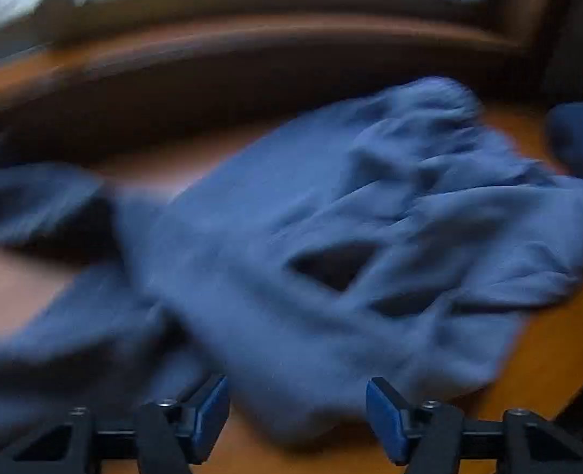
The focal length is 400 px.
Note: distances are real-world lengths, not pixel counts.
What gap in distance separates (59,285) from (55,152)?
0.559 ft

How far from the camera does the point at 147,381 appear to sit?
21.0 cm

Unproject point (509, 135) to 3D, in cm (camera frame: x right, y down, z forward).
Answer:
(28.7, -14.2, 47.5)

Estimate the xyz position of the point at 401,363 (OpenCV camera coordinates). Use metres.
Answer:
(0.056, 0.063, 0.194)

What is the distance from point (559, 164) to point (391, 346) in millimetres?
425

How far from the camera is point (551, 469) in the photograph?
0.056 metres

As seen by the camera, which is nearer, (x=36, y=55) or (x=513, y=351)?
(x=513, y=351)

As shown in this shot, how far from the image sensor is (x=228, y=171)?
0.351m

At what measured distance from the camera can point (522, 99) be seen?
59.1cm

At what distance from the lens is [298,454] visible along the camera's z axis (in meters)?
0.190

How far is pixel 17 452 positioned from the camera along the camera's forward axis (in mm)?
64

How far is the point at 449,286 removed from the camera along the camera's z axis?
252mm

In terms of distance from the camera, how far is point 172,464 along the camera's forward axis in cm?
6.7

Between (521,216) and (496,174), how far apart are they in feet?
0.147

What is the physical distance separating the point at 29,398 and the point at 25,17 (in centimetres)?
44.4

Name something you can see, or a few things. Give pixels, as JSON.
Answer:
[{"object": "worktop", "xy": [553, 352]}, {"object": "crumpled blue garment", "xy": [299, 255]}]

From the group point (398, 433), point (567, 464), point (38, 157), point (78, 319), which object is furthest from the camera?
point (38, 157)
